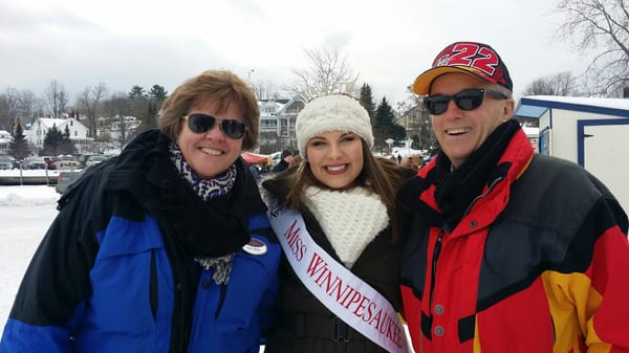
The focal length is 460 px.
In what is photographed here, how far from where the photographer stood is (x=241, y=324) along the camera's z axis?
6.75ft

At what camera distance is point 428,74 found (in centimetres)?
211

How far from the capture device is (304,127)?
2.67 m

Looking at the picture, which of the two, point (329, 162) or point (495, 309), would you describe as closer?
point (495, 309)

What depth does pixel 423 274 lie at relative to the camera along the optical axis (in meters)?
2.09

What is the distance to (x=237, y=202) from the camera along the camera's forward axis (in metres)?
2.21

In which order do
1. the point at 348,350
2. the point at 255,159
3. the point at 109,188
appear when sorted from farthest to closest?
the point at 255,159, the point at 348,350, the point at 109,188

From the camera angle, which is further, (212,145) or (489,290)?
(212,145)

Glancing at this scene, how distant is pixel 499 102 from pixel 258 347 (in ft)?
5.38

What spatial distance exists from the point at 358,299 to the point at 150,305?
39.7 inches

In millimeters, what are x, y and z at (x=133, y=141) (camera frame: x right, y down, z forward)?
(-859, -164, 2174)

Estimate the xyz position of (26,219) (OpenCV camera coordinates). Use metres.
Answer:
(-9.07, 1.35, 14.42)

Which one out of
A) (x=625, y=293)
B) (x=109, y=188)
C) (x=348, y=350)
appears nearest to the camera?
(x=625, y=293)

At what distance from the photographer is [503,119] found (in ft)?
6.81

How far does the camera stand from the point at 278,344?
234cm

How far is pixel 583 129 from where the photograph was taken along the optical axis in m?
6.65

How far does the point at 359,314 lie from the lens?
2.29 m

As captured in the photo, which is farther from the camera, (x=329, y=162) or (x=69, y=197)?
(x=329, y=162)

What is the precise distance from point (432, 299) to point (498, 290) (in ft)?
0.97

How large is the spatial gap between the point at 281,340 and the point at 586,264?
1.43 m

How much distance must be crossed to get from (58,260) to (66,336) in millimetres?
313

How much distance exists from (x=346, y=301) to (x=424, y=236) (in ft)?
1.67

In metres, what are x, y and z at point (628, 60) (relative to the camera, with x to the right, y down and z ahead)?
(15.10, -5.60, 22.02)
